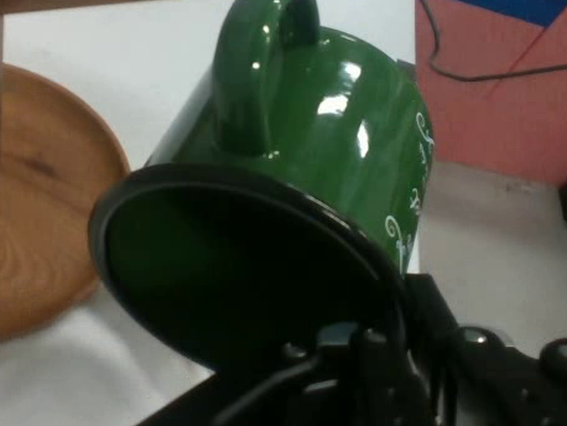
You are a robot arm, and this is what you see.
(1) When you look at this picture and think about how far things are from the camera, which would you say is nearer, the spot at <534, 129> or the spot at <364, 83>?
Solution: Should be the spot at <364, 83>.
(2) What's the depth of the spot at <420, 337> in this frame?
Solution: It's roughly 155 mm from the lens.
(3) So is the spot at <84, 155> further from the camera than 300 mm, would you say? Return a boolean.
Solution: True
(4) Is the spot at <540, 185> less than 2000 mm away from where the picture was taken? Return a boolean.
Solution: True
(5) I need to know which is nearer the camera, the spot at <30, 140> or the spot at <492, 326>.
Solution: The spot at <30, 140> is closer to the camera.
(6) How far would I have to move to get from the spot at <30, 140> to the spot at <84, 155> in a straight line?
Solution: Estimated: 27 mm.
